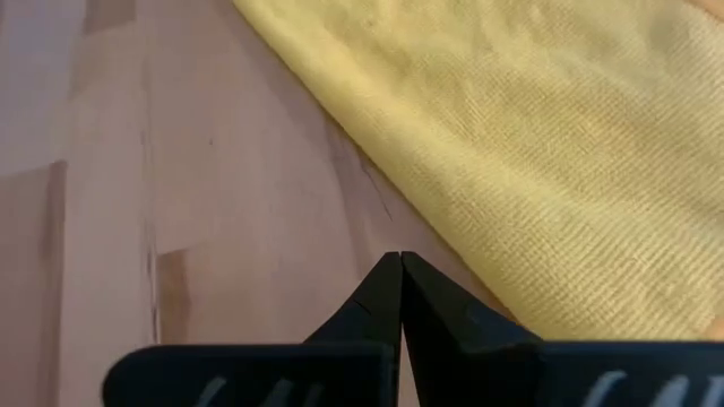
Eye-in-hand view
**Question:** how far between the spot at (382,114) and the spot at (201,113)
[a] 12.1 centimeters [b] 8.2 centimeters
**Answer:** b

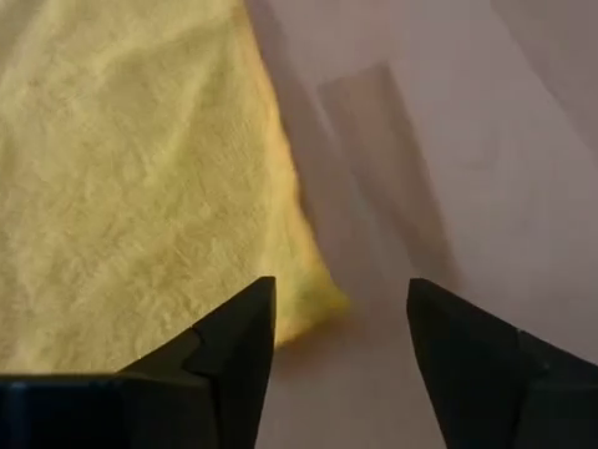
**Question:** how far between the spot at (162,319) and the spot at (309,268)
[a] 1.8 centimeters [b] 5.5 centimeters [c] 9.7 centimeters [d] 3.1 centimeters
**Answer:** b

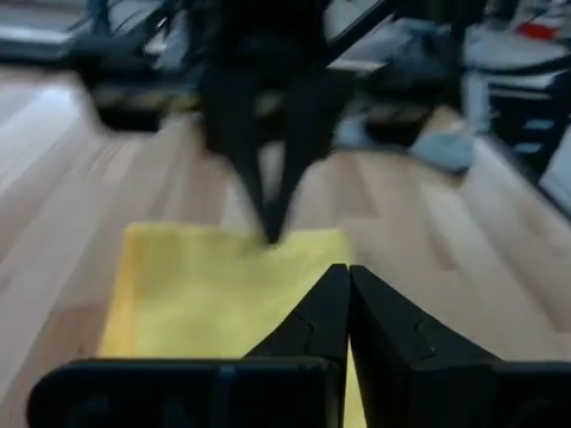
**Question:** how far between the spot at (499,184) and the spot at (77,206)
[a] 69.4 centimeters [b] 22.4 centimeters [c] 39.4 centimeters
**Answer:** c

